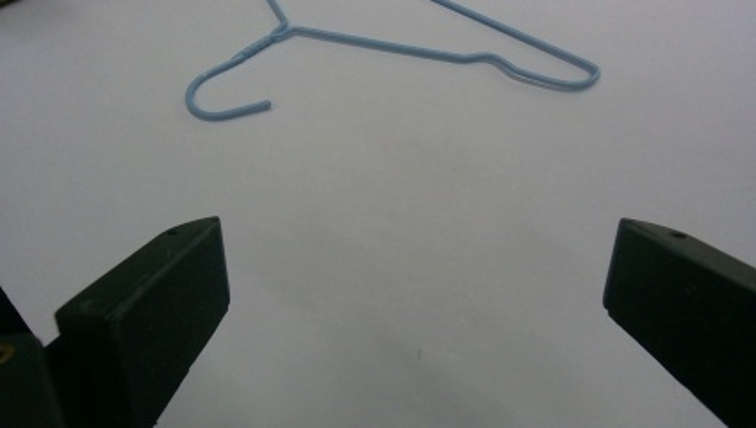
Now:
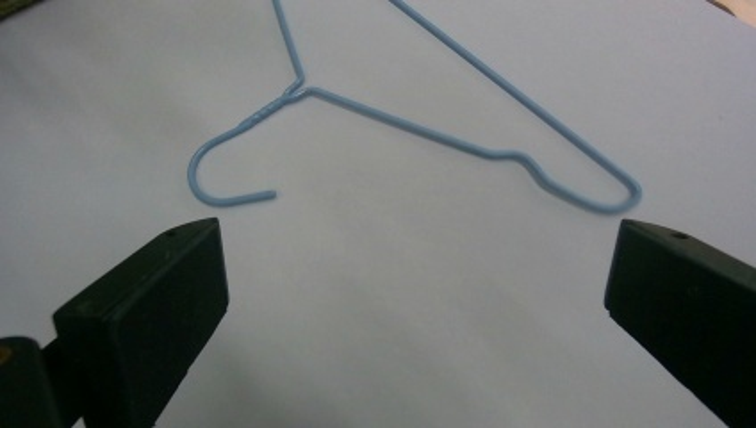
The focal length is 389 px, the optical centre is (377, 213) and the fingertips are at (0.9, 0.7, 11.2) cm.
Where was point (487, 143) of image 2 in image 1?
[458, 50]
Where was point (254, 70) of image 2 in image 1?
[241, 21]
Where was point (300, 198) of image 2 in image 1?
[294, 107]
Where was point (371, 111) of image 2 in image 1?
[351, 38]
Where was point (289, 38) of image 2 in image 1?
out of view
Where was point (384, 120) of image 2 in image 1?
[363, 45]
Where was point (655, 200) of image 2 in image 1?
[613, 75]
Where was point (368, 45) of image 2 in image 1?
out of view
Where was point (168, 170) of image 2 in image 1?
[166, 99]
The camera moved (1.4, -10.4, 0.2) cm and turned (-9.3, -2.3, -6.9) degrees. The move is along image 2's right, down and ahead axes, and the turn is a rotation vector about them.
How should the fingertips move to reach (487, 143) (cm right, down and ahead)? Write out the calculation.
In image 1: (458, 50)
Lens distortion: small
With the camera's turn undone = (458, 50) rotated by (9.3, 2.3, 6.9) degrees = (507, -19)
Disparity in y = -19 - 143 = -162 px
Pixels from centre = -19 - 213 = -232 px
Depth = (focal length * move down - pixels from centre * move ahead) / disparity = (389 * (-10.4) - (-232) * 0.2) / (-162) = (-4045.6 - (-46.4)) / (-162) = -3999.2 / (-162) = 24.7 cm
Right of the camera = (x - centre x) * depth / focal length = (487 - 377) * 24.7 / 389 = 7.0 cm
Down from the camera = (y - centre y) * depth / focal length = (143 - 213) * 24.7 / 389 = -4.4 cm
Offset = (right, down, depth) - fingertips = (7.0, -4.4, 24.7) - (0.9, 0.7, 11.2) = (6.1, -5.1, 13.5) cm
Between the fingers? no
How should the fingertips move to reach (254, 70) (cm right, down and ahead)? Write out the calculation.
In image 1: (241, 21)
Lens distortion: small
With the camera's turn undone = (241, 21) rotated by (9.3, 2.3, 6.9) degrees = (275, -78)
Disparity in y = -78 - 70 = -148 px
Pixels from centre = -78 - 213 = -291 px
Depth = (focal length * move down - pixels from centre * move ahead) / disparity = (389 * (-10.4) - (-291) * 0.2) / (-148) = (-4045.6 - (-58.2)) / (-148) = -3987.4 / (-148) = 26.9 cm
Right of the camera = (x - centre x) * depth / focal length = (254 - 377) * 26.9 / 389 = -8.5 cm
Down from the camera = (y - centre y) * depth / focal length = (70 - 213) * 26.9 / 389 = -9.9 cm
Offset = (right, down, depth) - fingertips = (-8.5, -9.9, 26.9) - (0.9, 0.7, 11.2) = (-9.4, -10.6, 15.7) cm
Between the fingers? no
